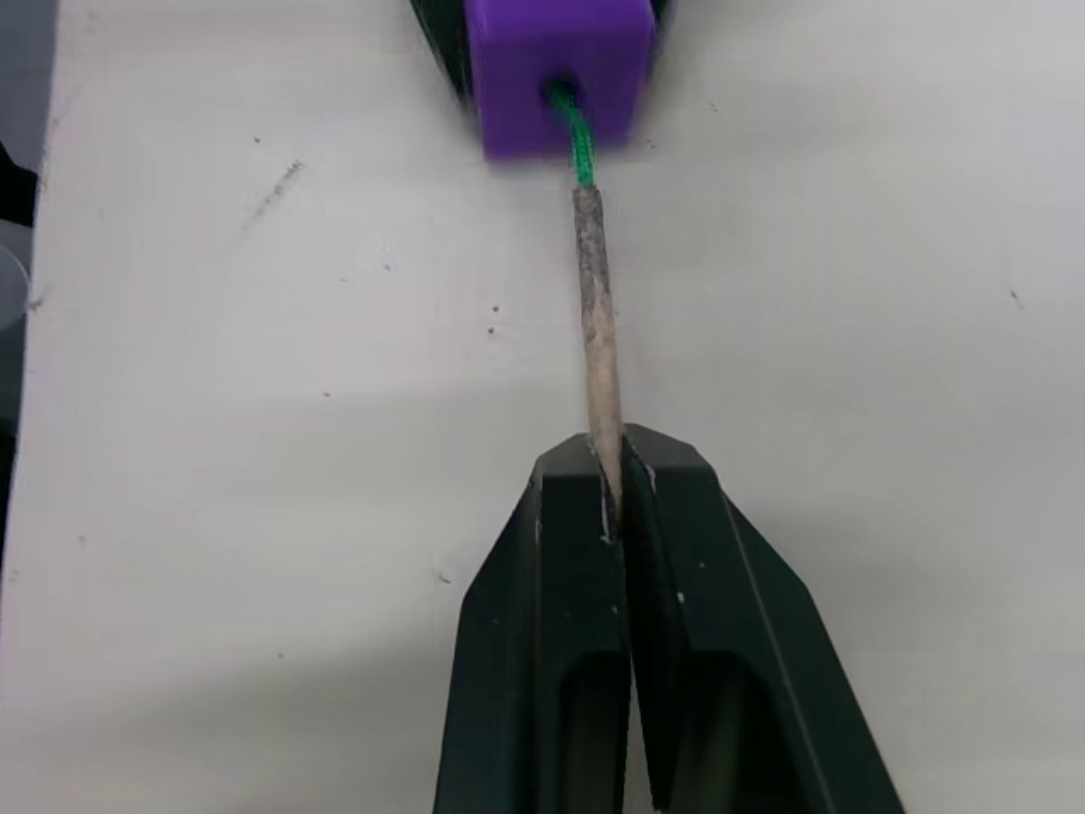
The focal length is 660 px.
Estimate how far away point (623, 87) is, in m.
0.110
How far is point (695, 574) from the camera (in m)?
0.065
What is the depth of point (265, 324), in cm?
11.0
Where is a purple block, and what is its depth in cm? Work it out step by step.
Pixel: (529, 43)
Opposite edges: (473, 78), (645, 78)
Apparent size = 645 - 473 = 172 px
True size ~ 2.8 cm
Distance = focal length * true size / apparent size = 660 * 2.8 / 172 = 10.7 cm
